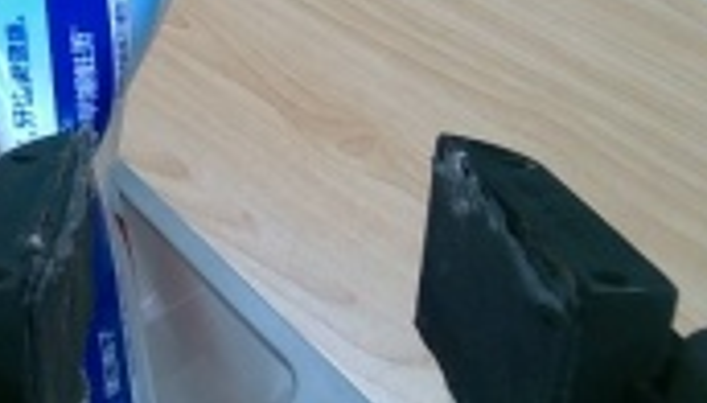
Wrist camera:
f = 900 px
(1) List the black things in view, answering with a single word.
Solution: Jaws
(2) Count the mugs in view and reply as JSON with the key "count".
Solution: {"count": 0}
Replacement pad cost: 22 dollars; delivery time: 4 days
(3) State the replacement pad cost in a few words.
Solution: 22 dollars
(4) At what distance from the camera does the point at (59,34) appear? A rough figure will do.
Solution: 0.14 metres
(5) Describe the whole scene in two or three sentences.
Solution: Two worn black gripper jaws reach in over a light wood-grain surface. Behind the left one is a blue and pale blue package with printed writing, and beside it is part of a container with a grey-blue rim.
